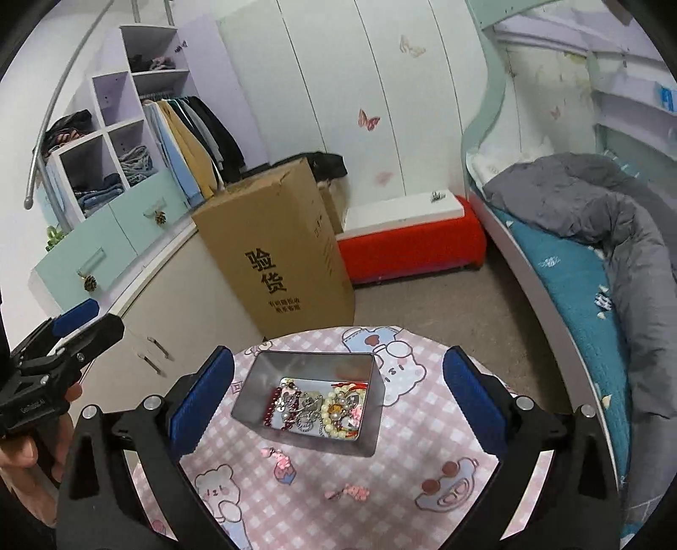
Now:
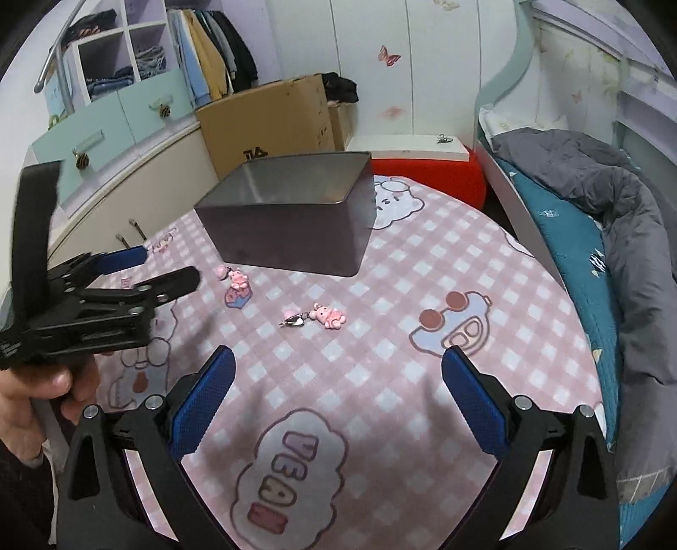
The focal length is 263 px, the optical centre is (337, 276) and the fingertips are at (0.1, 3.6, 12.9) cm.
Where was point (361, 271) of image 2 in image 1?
[377, 452]
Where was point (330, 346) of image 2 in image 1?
[361, 511]
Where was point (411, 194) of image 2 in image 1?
[414, 359]
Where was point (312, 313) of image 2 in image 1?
[345, 491]
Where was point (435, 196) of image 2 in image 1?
[436, 356]
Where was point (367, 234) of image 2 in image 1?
[378, 412]
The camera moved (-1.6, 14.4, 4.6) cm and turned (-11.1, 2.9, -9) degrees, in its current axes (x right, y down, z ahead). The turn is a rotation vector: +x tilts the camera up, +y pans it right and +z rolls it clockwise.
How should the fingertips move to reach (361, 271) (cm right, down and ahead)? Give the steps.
Match in image 1: (377, 452)
Lens distortion: too large to triangulate
Depth ≈ 21.2 cm
Right of the camera = (x - centre x) × depth / focal length = (361 - 337) × 21.2 / 263 = 1.9 cm
Down from the camera = (y - centre y) × depth / focal length = (271 - 276) × 21.2 / 263 = -0.4 cm
From the fingertips = (right, down, depth) - fingertips = (1.9, -0.4, 21.2) - (0.1, 3.6, 12.9) = (1.8, -4.0, 8.3) cm
Would closing now pinch that exact spot? no
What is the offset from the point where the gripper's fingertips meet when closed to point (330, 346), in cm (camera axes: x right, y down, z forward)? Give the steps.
Match in image 1: (361, 511)
Lens distortion: too large to triangulate
Depth ≈ 17.1 cm
Right of the camera ≈ -0.5 cm
Down from the camera ≈ 4.7 cm
From the fingertips = (right, down, depth) - fingertips = (-0.5, 4.7, 17.1) - (0.1, 3.6, 12.9) = (-0.6, 1.1, 4.2) cm
Would closing now pinch that exact spot? no
